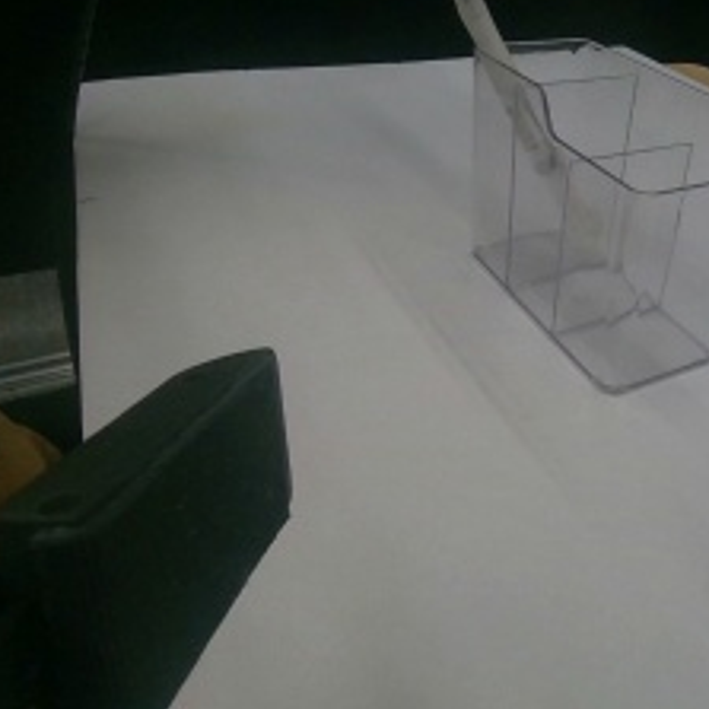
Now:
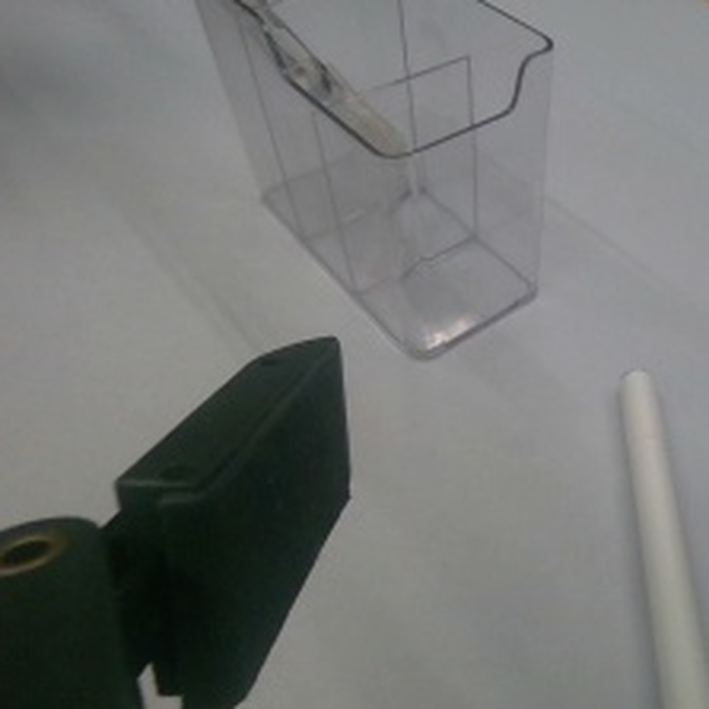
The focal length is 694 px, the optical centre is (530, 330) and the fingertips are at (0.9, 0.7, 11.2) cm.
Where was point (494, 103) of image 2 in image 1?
out of view
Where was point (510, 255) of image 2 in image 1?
[690, 325]
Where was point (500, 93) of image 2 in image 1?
out of view
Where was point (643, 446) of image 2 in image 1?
out of view
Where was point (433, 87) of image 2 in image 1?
[651, 163]
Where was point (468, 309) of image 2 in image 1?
[654, 360]
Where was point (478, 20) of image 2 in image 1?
out of view
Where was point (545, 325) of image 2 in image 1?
out of view
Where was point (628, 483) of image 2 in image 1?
out of view
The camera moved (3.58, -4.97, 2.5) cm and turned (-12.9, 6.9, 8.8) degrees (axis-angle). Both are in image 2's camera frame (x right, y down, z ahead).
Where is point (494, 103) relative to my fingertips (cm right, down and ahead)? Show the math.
Same point in image 1: out of view, so can't triangulate
Depth by eye ≈ 22.9 cm
Right of the camera = (x - centre x) · depth / focal length = (494 - 530) · 22.9 / 694 = -1.2 cm
Down from the camera = (y - centre y) · depth / focal length = (103 - 330) · 22.9 / 694 = -7.5 cm
Offset = (right, down, depth) - fingertips = (-1.2, -7.5, 22.9) - (0.9, 0.7, 11.2) = (-2.1, -8.2, 11.7) cm
Between the fingers? no
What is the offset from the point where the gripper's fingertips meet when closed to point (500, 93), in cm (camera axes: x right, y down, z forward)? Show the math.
Same point in image 1: out of view, so can't triangulate
Depth by eye ≈ 22.6 cm
Right of the camera = (x - centre x) · depth / focal length = (500 - 530) · 22.6 / 694 = -1.0 cm
Down from the camera = (y - centre y) · depth / focal length = (93 - 330) · 22.6 / 694 = -7.7 cm
Offset = (right, down, depth) - fingertips = (-1.0, -7.7, 22.6) - (0.9, 0.7, 11.2) = (-1.9, -8.4, 11.4) cm
Between the fingers? no
